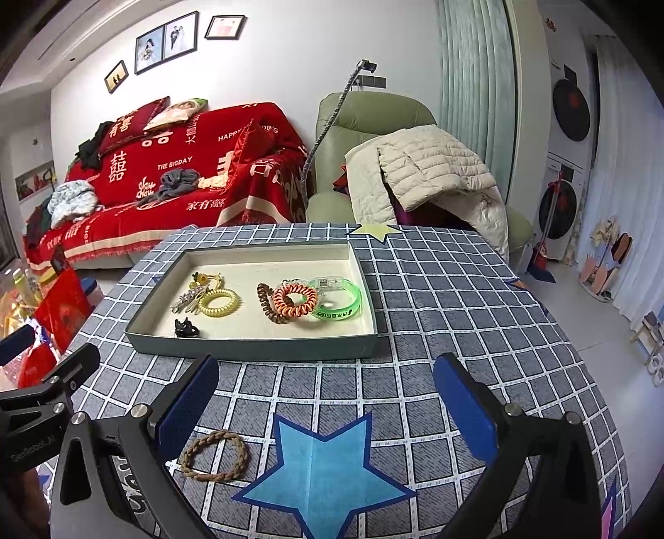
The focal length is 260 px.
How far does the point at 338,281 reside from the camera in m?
0.347

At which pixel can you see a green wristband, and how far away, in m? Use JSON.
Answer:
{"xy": [342, 304], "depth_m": 0.325}

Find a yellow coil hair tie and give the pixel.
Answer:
[218,301]

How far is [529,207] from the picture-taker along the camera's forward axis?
41.79 inches

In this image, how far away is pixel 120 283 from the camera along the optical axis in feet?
1.191

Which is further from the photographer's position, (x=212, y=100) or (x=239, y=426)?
(x=212, y=100)

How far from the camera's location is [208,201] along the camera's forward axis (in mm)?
1070

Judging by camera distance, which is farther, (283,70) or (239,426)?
(283,70)

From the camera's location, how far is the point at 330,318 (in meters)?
0.299

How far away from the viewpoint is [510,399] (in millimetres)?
191

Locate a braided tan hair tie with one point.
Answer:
(214,455)

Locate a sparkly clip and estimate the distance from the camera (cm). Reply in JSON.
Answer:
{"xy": [186, 299], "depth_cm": 31.7}

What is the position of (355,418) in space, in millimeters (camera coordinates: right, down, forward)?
(26, 117, 199)

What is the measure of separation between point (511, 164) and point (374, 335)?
4.386ft

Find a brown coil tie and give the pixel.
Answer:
(267, 304)

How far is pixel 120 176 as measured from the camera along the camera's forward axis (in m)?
1.415

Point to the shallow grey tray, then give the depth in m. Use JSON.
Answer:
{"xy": [256, 348], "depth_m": 0.238}

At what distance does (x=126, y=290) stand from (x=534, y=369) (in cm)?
62.1

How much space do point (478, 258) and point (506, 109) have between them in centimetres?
106.2

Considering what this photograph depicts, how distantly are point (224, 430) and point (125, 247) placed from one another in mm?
1422

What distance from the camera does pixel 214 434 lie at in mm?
176

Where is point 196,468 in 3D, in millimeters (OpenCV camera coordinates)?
(-106, 153, 149)

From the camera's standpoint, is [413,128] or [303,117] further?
[303,117]
